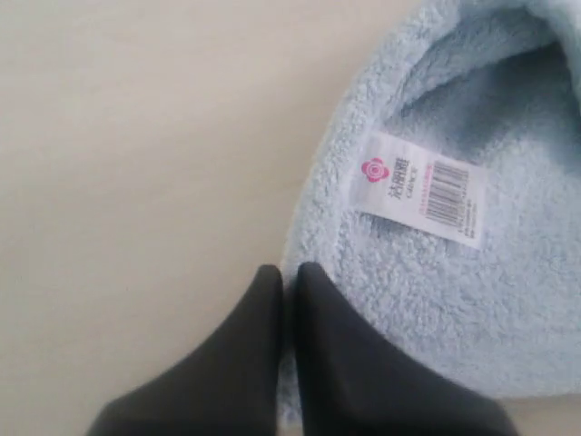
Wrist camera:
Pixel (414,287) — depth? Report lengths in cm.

Roughly 16.1 cm

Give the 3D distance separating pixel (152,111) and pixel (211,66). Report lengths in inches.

Roughly 1.4 in

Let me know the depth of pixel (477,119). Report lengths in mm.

Roughly 183 mm

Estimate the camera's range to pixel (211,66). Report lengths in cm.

Roughly 20.8 cm

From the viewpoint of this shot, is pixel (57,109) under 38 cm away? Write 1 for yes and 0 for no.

1

